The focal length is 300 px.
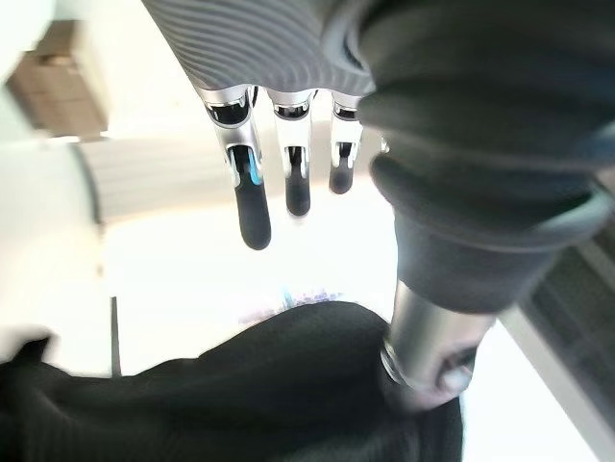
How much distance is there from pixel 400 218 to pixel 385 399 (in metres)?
0.059

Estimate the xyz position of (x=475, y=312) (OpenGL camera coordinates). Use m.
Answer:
(0.040, -0.016, -0.075)

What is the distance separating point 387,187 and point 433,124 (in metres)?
0.016

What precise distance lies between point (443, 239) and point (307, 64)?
53 mm

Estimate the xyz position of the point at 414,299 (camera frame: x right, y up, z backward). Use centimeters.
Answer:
(2.7, -1.4, -8.0)

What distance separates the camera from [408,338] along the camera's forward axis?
0.279 ft

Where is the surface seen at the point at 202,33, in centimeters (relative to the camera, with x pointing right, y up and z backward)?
(-2.6, 5.0, -7.0)

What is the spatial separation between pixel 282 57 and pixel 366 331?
0.267ft

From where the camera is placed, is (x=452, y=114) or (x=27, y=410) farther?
(x=27, y=410)

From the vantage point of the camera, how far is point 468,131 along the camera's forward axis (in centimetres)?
5.2

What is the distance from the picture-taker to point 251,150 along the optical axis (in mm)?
136

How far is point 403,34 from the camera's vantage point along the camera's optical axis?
52 mm

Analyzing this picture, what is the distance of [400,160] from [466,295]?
36 millimetres

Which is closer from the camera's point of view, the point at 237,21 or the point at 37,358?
the point at 237,21

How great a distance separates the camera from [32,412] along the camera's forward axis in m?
0.098

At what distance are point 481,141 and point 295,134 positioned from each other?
11.4 centimetres

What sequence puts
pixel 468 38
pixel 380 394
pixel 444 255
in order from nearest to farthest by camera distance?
pixel 468 38
pixel 444 255
pixel 380 394

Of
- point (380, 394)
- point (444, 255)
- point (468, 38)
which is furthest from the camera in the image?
point (380, 394)

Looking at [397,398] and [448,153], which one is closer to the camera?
[448,153]

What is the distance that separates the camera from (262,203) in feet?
0.478

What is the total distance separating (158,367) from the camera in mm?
110

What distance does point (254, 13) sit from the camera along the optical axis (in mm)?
64

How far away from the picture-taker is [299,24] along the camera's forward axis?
64 millimetres
